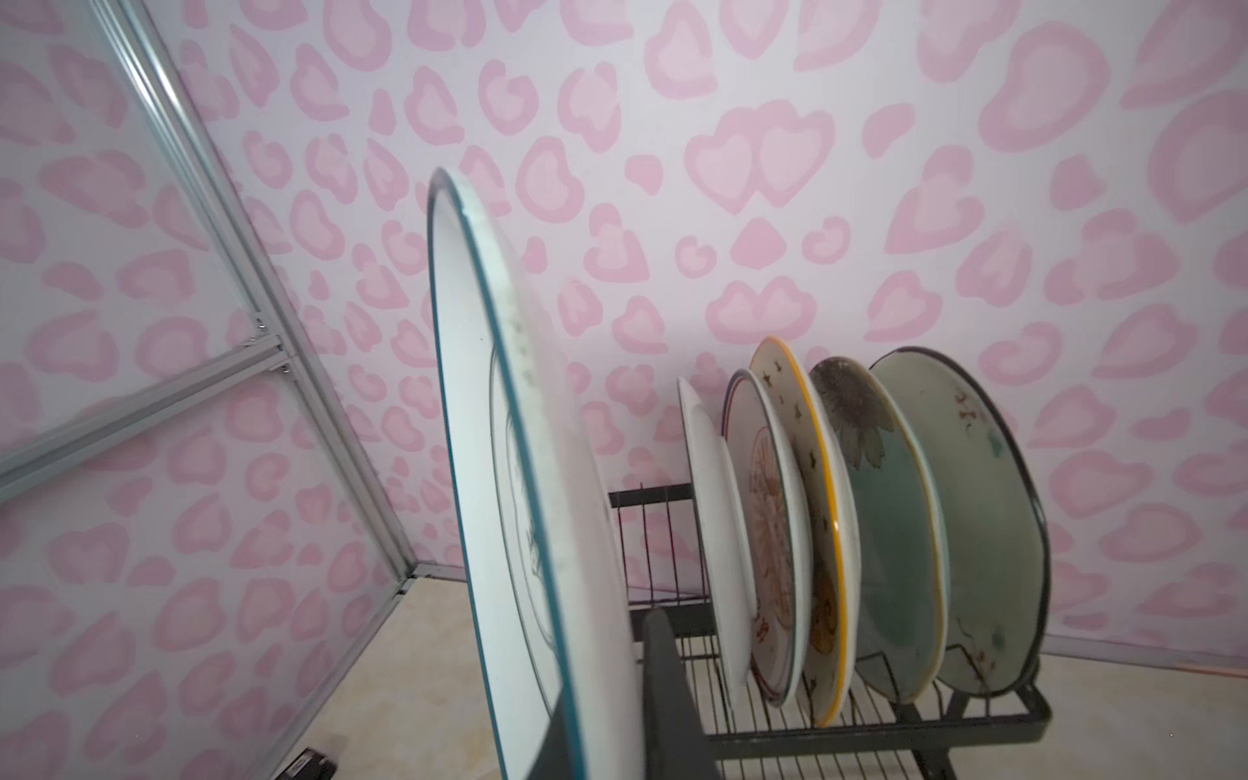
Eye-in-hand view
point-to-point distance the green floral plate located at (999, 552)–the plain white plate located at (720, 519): 0.138 metres.
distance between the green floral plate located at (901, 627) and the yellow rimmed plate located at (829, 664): 0.057 metres.
